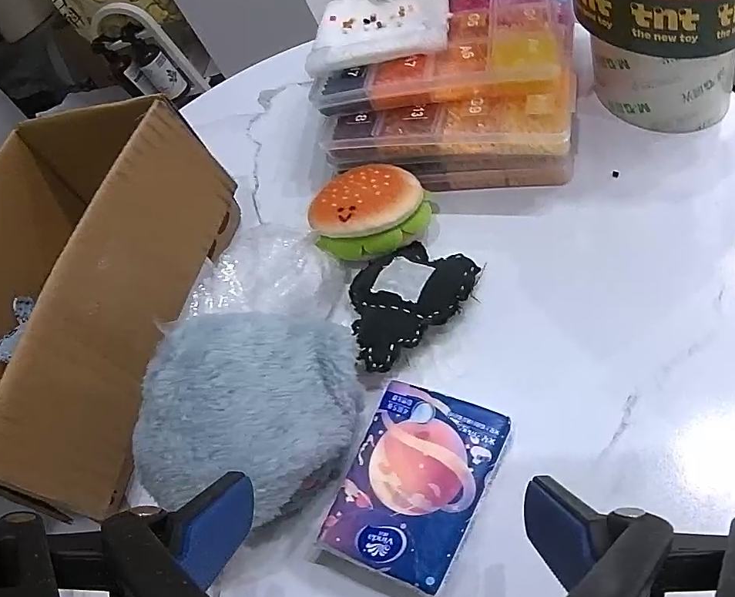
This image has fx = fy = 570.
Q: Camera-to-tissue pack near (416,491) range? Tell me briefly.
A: Approximately 201 millimeters.
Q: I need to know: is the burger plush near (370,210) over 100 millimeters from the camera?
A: Yes.
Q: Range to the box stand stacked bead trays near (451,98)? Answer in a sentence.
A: That's 272 millimeters.
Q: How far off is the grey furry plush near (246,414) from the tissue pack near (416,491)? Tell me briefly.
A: approx 68 millimeters
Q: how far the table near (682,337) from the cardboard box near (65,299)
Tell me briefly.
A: Best guess: 266 millimeters.
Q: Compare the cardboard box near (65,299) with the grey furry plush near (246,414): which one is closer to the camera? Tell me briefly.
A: Going with the grey furry plush.
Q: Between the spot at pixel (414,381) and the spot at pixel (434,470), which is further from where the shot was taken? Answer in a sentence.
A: My answer is the spot at pixel (414,381).
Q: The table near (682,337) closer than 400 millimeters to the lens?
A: Yes.
